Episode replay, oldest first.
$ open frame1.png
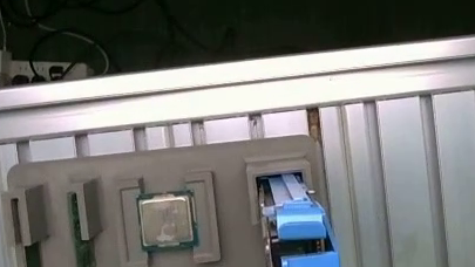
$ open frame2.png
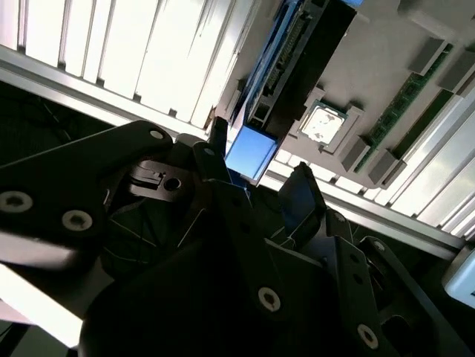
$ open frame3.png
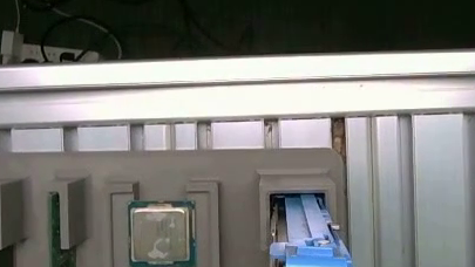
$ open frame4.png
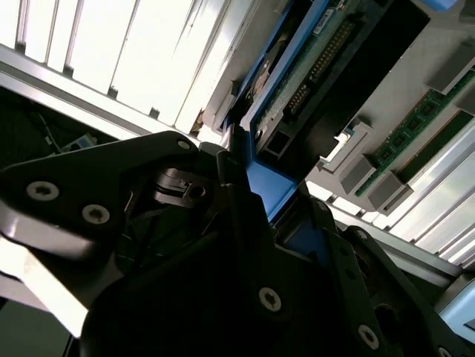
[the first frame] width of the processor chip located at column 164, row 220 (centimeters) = 3.6
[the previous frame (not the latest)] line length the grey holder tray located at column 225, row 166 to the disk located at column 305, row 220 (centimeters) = 9.0
